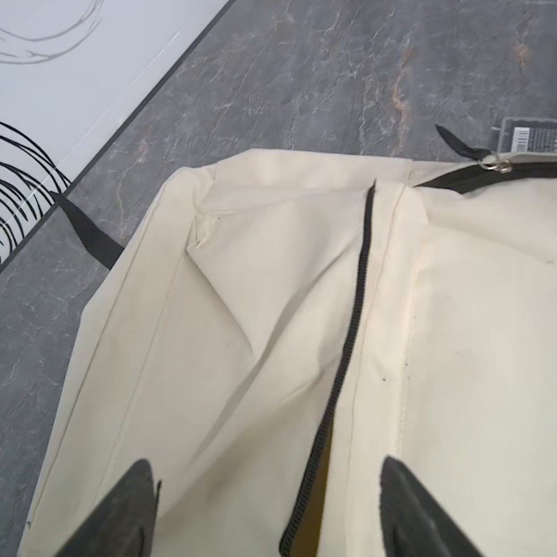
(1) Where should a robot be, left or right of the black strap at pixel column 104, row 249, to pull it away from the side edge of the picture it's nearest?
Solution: right
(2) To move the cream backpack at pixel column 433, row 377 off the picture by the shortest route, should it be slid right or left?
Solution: right
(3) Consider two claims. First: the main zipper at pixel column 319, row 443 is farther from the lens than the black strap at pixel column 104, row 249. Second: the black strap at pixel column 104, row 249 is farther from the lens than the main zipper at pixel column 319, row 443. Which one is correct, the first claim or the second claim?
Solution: the second claim
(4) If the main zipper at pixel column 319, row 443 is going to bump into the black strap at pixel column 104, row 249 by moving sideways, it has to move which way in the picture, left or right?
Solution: left
